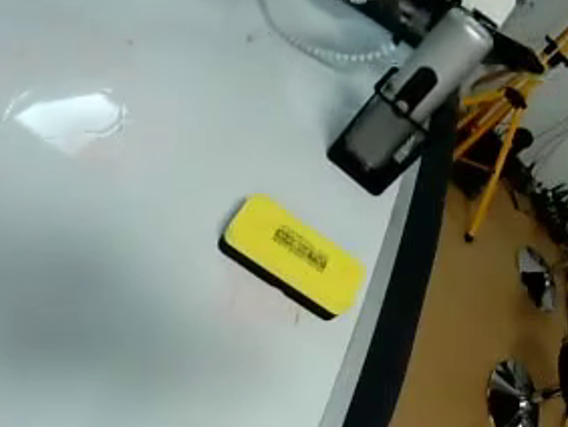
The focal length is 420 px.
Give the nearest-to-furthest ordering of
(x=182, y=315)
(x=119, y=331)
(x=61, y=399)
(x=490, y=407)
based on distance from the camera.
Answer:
(x=61, y=399), (x=119, y=331), (x=182, y=315), (x=490, y=407)

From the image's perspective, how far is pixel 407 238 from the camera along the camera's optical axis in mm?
424

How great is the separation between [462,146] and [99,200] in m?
1.90

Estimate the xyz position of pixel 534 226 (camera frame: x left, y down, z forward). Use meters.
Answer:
(-1.511, 0.038, 2.249)

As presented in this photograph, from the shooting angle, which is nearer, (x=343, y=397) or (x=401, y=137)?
(x=343, y=397)

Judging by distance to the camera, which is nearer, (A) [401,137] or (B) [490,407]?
(A) [401,137]

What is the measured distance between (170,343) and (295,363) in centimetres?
9.2

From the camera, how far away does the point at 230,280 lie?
1.015ft

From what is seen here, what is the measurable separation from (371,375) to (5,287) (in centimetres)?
28.1

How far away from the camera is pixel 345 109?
1.642 feet

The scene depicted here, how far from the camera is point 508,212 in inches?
85.06

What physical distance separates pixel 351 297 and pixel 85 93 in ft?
0.96

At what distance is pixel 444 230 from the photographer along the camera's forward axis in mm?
1771

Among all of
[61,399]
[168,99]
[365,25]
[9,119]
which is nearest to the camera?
[61,399]

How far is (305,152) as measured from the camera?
424 mm

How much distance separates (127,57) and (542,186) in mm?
2839

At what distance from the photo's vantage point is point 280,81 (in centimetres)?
47.6

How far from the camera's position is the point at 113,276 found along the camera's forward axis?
0.890 ft

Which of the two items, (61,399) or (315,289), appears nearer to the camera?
(61,399)

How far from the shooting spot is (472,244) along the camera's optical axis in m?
1.82

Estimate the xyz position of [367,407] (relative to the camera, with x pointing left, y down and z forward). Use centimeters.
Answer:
(-6.6, 14.9, 29.9)

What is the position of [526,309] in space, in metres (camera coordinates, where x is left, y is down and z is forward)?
(-1.176, 0.429, 1.774)

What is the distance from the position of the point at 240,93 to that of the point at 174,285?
0.757ft
